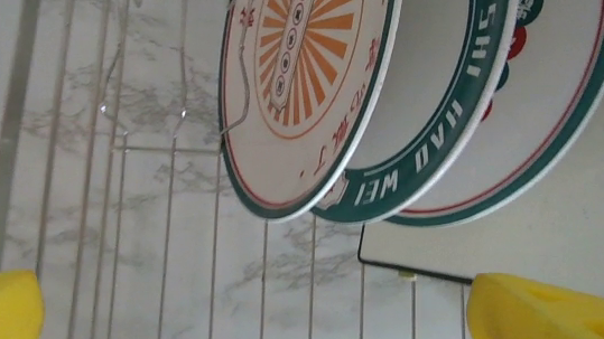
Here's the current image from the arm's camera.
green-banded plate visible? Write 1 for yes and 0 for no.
1
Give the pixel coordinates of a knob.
I'd need a view that shows the knob, and this one doesn't.
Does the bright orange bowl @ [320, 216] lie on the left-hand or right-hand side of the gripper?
I don't see the bright orange bowl anywhere in the frame.
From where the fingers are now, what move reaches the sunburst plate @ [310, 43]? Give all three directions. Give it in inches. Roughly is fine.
right: 1 inch; up: 1 inch; forward: 5 inches
